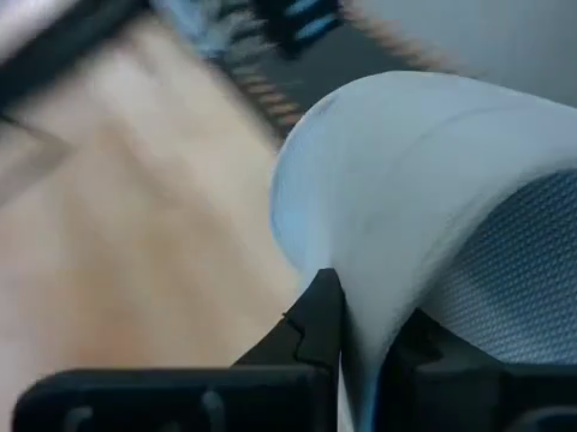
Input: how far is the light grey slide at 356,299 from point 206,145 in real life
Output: 28.6 centimetres.
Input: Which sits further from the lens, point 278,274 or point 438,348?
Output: Point 278,274.
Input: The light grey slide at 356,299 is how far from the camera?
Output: 8.5 centimetres.
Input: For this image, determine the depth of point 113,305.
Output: 31.0 centimetres.
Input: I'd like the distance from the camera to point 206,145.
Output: 34.6 centimetres.
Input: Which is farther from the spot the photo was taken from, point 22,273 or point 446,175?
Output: Point 22,273.
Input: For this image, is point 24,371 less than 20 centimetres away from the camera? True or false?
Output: False.
